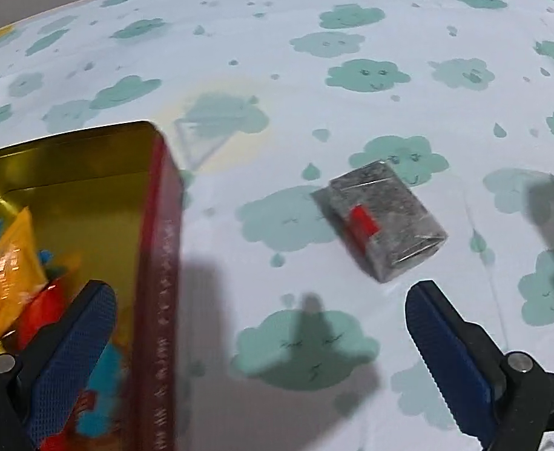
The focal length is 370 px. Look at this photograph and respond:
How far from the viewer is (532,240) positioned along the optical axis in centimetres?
19.4

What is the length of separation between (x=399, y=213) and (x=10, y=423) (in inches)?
7.16

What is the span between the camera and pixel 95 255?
0.718 ft

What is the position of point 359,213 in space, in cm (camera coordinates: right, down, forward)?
(4.3, -0.6, 19.1)

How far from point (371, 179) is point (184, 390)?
0.493 feet

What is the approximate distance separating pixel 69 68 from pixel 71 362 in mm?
377

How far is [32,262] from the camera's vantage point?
0.185m

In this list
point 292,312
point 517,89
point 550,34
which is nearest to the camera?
point 292,312

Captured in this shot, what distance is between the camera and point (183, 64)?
0.310m

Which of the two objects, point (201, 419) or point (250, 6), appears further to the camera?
point (250, 6)

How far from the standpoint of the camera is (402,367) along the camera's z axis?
0.563ft

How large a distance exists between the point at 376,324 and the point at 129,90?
277 millimetres

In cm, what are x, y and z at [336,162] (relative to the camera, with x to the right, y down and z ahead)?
(3.9, -4.1, 23.8)

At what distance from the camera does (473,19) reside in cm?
31.6

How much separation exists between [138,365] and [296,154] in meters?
0.164

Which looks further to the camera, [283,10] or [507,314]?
[283,10]

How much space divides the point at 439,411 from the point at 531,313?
0.077 meters

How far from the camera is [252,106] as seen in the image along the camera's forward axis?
0.272m

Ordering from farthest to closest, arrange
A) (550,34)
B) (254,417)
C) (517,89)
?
(550,34) → (517,89) → (254,417)

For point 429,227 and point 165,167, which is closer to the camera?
point 429,227

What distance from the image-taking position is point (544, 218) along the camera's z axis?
199 mm

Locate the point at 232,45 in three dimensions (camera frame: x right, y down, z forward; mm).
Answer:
(-41, -167, 318)

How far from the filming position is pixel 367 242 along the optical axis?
0.188 meters
